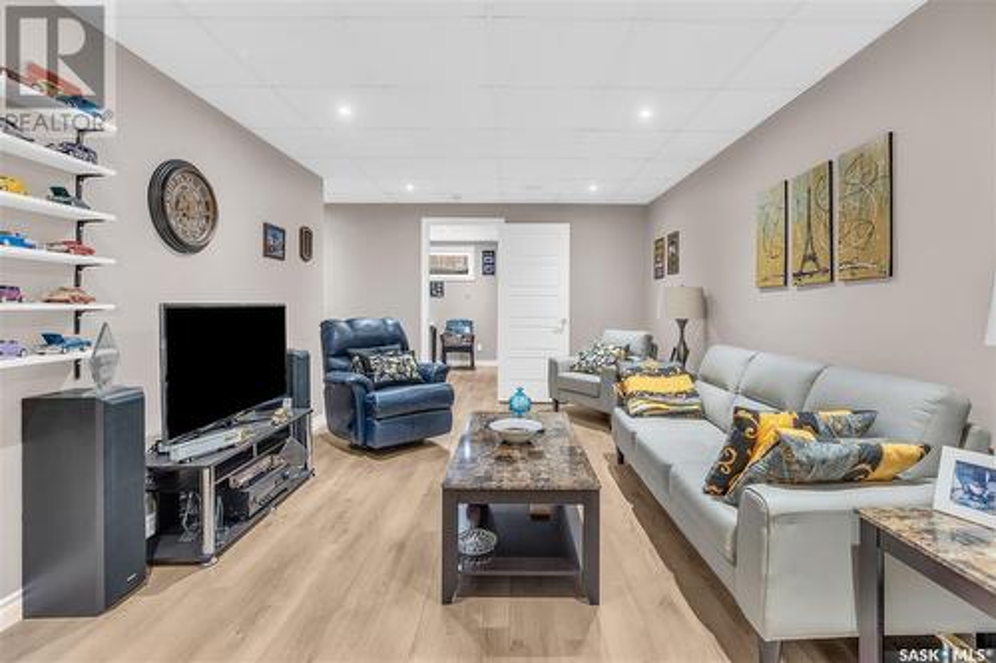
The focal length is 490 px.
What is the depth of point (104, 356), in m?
2.041
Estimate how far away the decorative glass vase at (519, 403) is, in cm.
298.0
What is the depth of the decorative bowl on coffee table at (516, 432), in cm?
255.3
